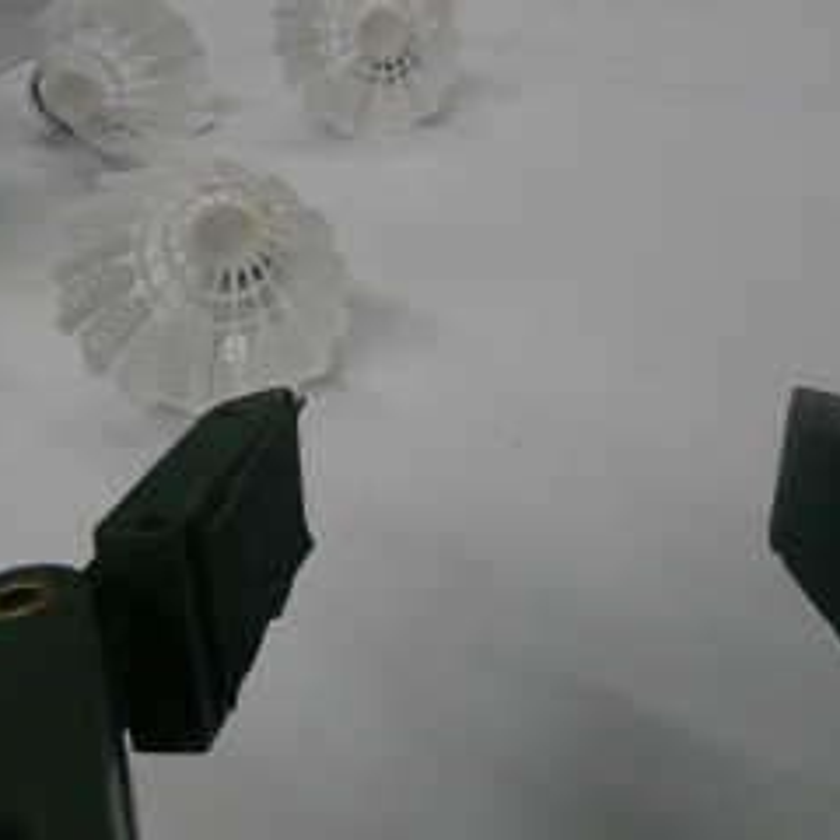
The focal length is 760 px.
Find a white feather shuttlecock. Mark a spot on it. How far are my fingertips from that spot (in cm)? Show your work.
Where the fingertips would meet: pixel (538, 464), depth ≈ 11.2 cm
White feather shuttlecock: pixel (120, 85), depth ≈ 28.5 cm
Ahead = object depth − fingertip depth = 28.5 − 11.2 = 17.3 cm
Right of the fingertips ≈ -14.4 cm
Down from the fingertips ≈ -13.2 cm
Total distance = √(ahead² + right² + down²) = √(17.3² + (-14.4)² + (-13.2)²) = 26.1 cm
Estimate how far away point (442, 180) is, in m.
0.25
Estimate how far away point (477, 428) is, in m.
0.17
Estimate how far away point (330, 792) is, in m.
0.12
